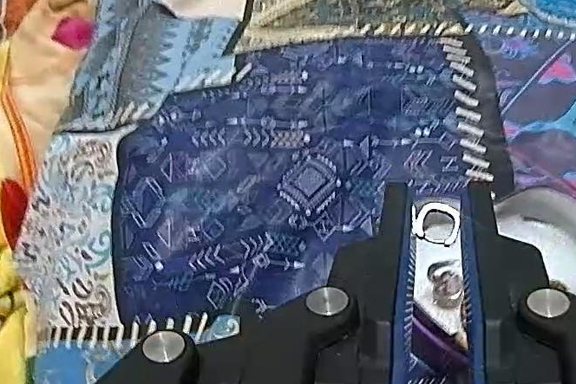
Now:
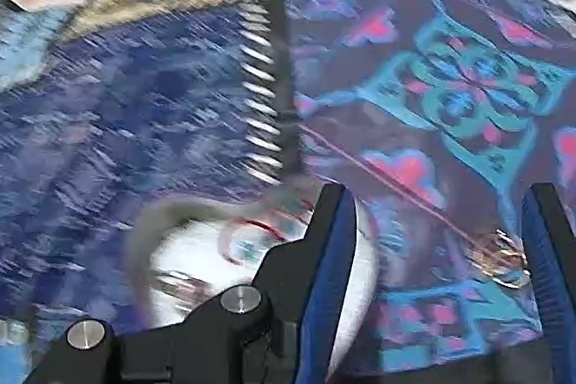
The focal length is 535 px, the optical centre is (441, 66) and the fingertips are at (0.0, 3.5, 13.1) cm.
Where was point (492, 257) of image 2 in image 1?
out of view
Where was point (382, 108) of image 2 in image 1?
out of view
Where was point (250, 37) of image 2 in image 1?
[456, 68]
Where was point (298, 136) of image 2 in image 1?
[509, 157]
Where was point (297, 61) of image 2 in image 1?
[501, 92]
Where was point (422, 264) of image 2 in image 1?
out of view
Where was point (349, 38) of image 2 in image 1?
[540, 77]
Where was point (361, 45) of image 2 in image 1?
[551, 83]
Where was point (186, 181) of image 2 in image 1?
[407, 190]
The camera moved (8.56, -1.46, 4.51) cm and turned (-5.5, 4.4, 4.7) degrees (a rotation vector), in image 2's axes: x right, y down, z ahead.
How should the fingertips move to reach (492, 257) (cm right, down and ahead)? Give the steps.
Match in image 1: out of view, so can't triangulate
Depth by eye: about 23.7 cm
Right of the camera: about 2.4 cm
Down from the camera: about 8.9 cm
Offset = (right, down, depth) - fingertips = (2.4, 8.9, 23.7) - (0.0, 3.5, 13.1) = (2.4, 5.4, 10.6) cm
Between the fingers? no
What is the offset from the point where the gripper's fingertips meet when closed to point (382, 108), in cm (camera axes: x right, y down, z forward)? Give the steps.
Match in image 1: out of view, so can't triangulate
Depth by eye: about 26.3 cm
Right of the camera = (x - centre x) * depth / focal length = (382 - 441) * 26.3 / 535 = -2.9 cm
Down from the camera = (y - centre y) * depth / focal length = (108 - 66) * 26.3 / 535 = 2.1 cm
Offset = (right, down, depth) - fingertips = (-2.9, 2.1, 26.3) - (0.0, 3.5, 13.1) = (-2.9, -1.4, 13.2) cm
Between the fingers? no
